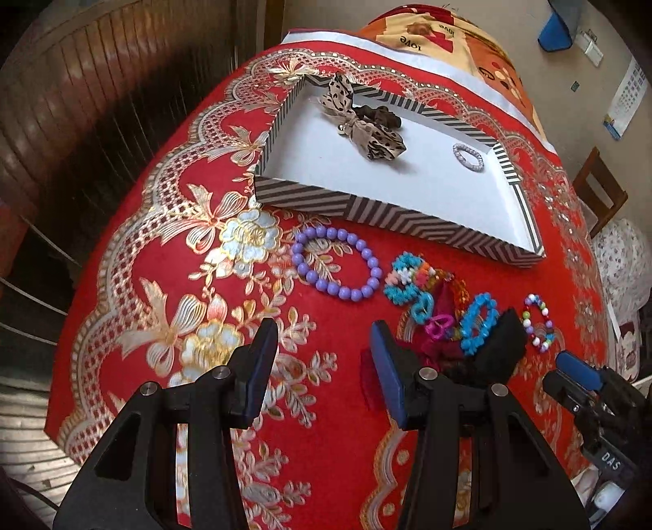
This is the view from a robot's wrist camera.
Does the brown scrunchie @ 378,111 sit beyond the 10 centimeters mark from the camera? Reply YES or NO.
YES

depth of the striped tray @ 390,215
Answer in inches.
8.0 inches

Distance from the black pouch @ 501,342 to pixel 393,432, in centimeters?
12.1 centimeters

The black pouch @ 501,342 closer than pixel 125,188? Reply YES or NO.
YES

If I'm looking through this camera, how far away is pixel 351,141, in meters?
0.269 meters

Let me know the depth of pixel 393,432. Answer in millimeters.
156 millimeters

